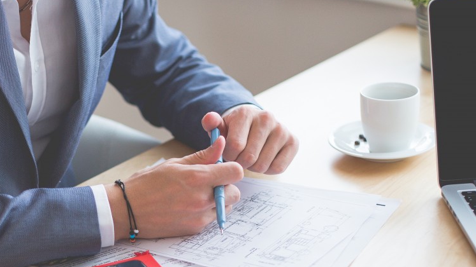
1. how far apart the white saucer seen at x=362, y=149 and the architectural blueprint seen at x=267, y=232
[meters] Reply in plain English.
Straight-line distance, the white saucer seen at x=362, y=149 to the architectural blueprint seen at x=267, y=232: 0.241 meters.
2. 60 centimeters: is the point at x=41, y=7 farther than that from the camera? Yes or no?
yes
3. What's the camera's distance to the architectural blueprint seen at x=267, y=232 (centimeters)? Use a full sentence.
From where the picture was taken, the architectural blueprint seen at x=267, y=232 is about 112.7 centimeters away.
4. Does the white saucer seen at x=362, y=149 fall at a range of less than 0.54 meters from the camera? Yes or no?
no
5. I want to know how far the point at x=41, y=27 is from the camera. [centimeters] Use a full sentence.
In camera coordinates, the point at x=41, y=27 has a depth of 129.7 centimeters.
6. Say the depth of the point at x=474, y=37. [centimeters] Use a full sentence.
The z-distance from the camera to the point at x=474, y=37 is 112.8 centimeters.
